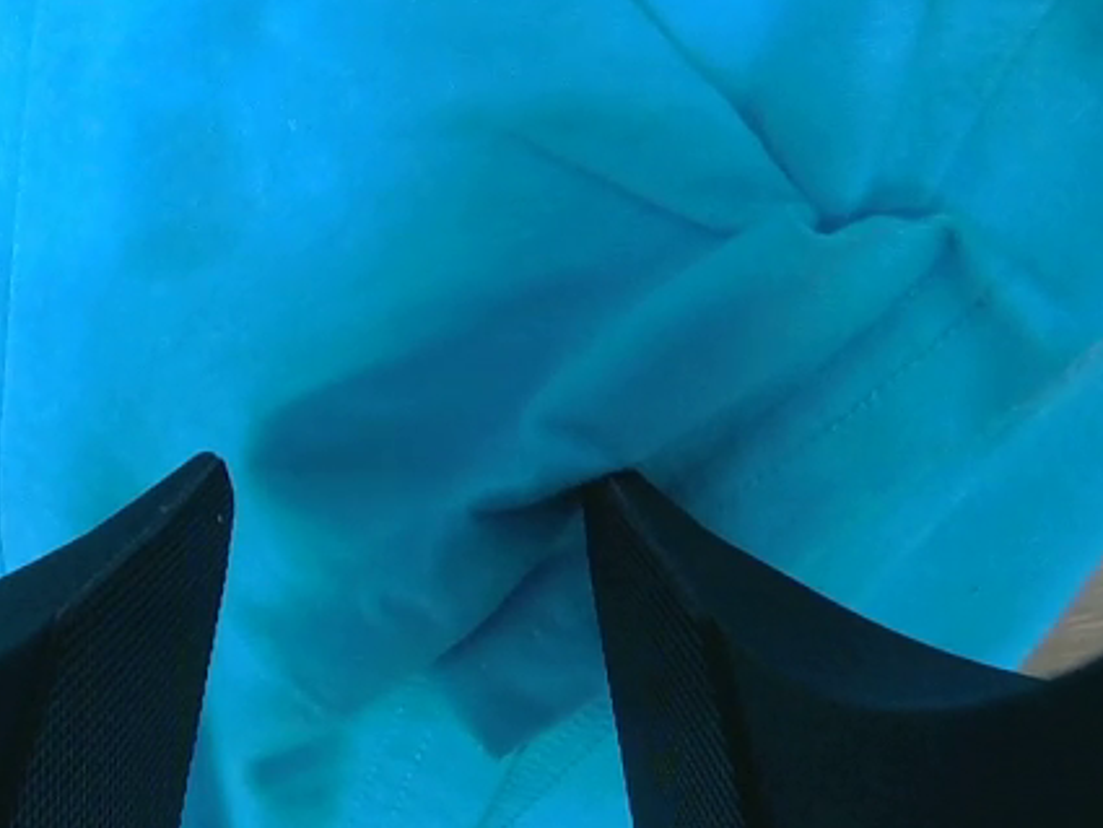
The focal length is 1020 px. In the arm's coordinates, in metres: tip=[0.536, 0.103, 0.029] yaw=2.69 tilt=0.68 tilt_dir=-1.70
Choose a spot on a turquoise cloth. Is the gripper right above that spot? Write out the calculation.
Turquoise cloth: at (439, 118)
Spot straight below the gripper: (402, 477)
Offset right in the image ≈ 0.006 m
Offset up in the image ≈ 0.051 m
Image right, in the arm's axes = (cos(yaw), sin(yaw)) = (cos(2.69), sin(2.69)) = (-0.900, 0.436)
Image up, in the arm's axes = (-sin(yaw), cos(yaw)) = (-0.436, -0.900)
Move = offset right * image right + offset up * image up = 0.006 * (-0.900, 0.436) + 0.051 * (-0.436, -0.900) = (-0.028, -0.043) m
Target = tip + move = (0.536, 0.103) + (-0.028, -0.043) = (0.508, 0.060) m
Distance to move = sqrt((-0.028)^2 + (-0.043)^2) = 0.051 m
Lined up (within 0.02 m)? 0.051 >= 0.02, so no
